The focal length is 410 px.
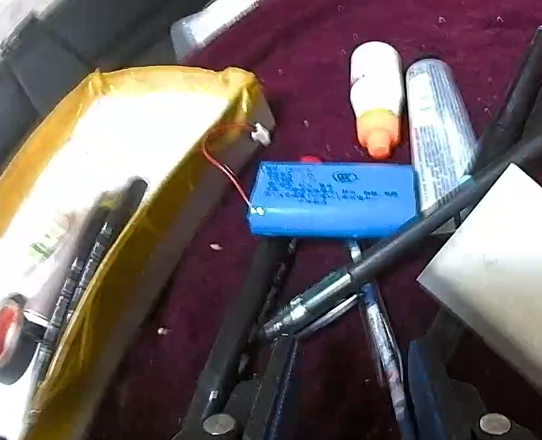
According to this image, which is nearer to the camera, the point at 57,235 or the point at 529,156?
the point at 529,156

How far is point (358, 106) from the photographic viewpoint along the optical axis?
19.4 centimetres

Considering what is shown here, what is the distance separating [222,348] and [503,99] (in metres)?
0.18

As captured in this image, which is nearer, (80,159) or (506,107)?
(506,107)

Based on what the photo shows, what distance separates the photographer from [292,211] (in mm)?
154

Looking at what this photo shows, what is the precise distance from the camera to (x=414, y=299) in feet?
0.46

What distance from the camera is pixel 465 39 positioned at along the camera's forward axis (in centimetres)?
21.8

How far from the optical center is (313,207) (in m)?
0.15

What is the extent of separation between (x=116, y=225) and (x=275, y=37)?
0.20 metres

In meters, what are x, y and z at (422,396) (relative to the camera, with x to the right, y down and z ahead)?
(0.036, 0.043, 0.087)

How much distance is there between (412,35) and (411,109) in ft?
0.33

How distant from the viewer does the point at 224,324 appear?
6.14 inches

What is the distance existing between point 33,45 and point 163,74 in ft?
3.14

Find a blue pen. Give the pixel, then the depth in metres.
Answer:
(389, 349), 0.127 metres

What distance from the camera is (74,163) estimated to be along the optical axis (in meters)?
0.31

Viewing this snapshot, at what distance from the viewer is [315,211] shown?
152 millimetres

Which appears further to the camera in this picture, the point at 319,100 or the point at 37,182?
the point at 37,182

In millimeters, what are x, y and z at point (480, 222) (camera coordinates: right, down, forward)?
(55, 0, 98)
